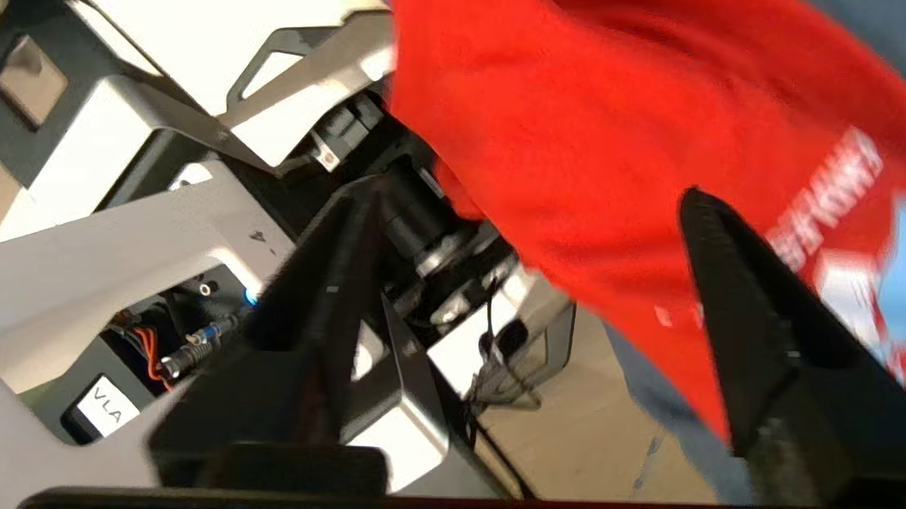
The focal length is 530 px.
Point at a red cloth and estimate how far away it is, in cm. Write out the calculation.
Pixel: (620, 74)
Endpoints: (568, 291), (810, 8)
Span in the image = sqrt((810 - 568)^2 + (291 - 8)^2) = 372 px
True span: about 16.1 cm
Depth = focal length * true span / span in the image = 530 * 16.1 / 372 = 22.9 cm
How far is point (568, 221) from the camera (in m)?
0.253
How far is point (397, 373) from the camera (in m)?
0.398
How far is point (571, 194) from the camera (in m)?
0.248
